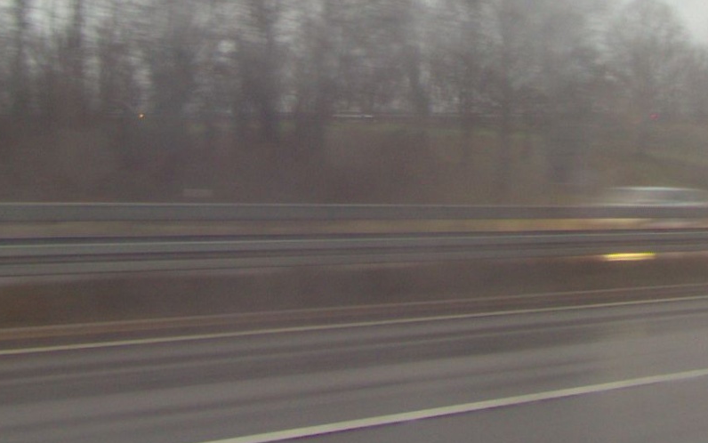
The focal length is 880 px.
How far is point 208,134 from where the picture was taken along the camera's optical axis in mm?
47036

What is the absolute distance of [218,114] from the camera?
40981 mm

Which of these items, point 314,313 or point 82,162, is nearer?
point 314,313

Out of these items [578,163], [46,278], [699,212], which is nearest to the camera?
[46,278]

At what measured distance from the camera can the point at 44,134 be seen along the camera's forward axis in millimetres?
34821

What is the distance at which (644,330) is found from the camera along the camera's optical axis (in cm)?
919

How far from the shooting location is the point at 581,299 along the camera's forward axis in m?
11.8

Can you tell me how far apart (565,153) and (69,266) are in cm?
3182

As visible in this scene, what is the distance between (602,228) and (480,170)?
130 feet

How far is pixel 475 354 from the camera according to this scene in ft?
25.4

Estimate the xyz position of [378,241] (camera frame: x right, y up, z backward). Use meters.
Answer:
(0.30, -0.25, -11.69)

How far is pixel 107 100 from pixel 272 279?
32.2 meters

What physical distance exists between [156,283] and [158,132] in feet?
128

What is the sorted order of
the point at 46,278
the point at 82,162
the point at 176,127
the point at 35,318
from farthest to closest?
1. the point at 176,127
2. the point at 82,162
3. the point at 46,278
4. the point at 35,318

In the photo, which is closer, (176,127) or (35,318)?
(35,318)

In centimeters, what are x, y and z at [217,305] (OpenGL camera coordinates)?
(-150, -89, -954)

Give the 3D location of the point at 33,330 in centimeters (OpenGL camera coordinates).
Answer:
(-310, -101, -830)

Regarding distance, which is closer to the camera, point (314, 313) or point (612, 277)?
point (314, 313)

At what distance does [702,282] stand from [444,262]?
15.6ft

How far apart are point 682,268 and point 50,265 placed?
10.2m

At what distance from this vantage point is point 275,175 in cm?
3696

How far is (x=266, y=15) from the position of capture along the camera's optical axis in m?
44.6

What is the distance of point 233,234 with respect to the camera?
10750 millimetres
